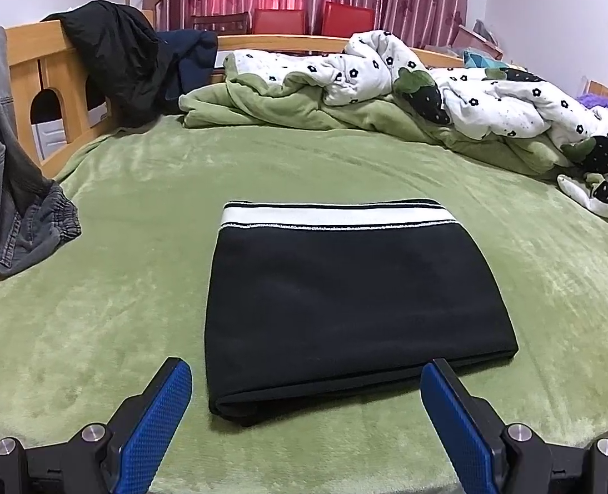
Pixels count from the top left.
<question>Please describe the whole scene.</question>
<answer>A folded black piece of fabric with a white stripe lies on a bed covered in fuzzy green material, between two gripper fingers. Behind it is a bunched-up quilt with a white patterned side and a green side, and dark clothes hang over the wooden bed frame on the left. Red chair backs and reddish curtains can be seen in the background.</answer>
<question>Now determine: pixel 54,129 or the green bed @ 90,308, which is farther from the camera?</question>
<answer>pixel 54,129</answer>
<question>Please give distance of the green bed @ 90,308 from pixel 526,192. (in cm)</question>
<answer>approximately 94.6 centimetres</answer>
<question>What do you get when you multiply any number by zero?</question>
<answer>Any number multiplied by zero gives zero.</answer>
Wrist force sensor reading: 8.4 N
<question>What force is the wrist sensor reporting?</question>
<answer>8.4 N</answer>
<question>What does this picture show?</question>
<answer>It shows a gripper facing a folded black cloth item with a white stripe on a green bed.</answer>
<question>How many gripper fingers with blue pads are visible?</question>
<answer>Two fingers</answer>
